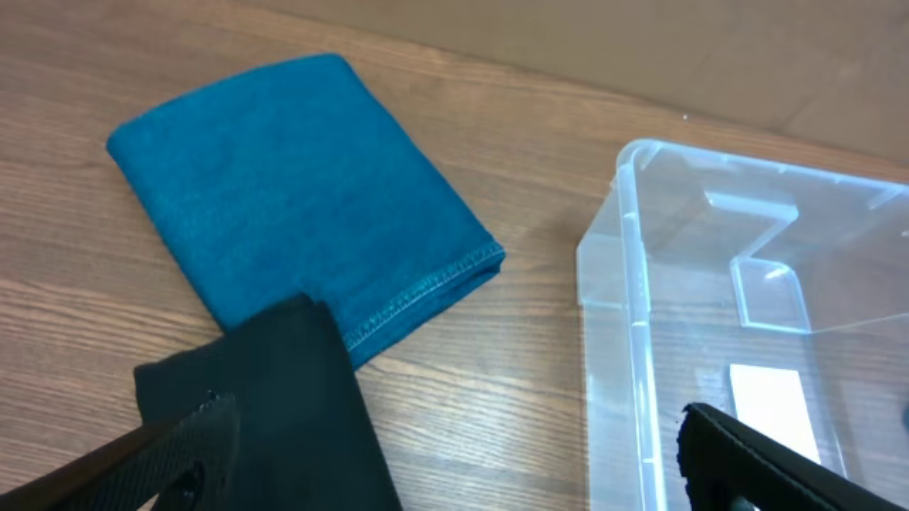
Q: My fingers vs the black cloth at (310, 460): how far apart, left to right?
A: left: 92 mm
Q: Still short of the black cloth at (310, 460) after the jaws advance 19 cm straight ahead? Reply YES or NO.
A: NO
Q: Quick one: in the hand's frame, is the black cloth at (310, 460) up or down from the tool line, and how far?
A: down: 172 mm
